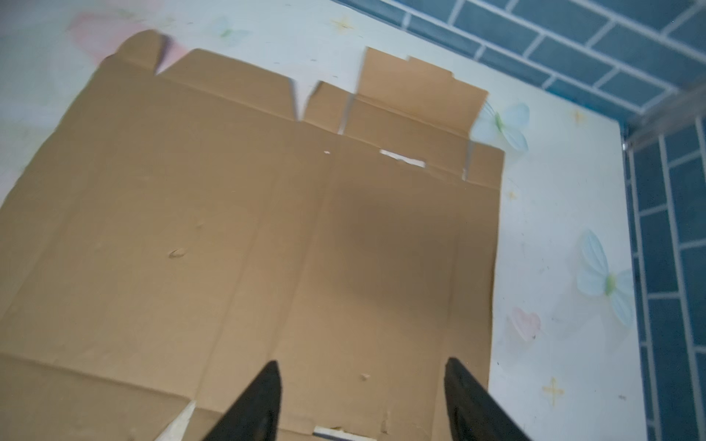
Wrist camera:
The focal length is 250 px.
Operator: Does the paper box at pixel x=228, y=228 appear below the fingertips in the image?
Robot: No
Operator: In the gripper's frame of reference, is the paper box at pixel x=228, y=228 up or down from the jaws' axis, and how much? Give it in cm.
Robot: 2.3 down
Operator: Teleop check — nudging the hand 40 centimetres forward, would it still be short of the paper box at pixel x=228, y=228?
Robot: No
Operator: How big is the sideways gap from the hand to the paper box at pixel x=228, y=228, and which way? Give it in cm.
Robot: 12.7 left
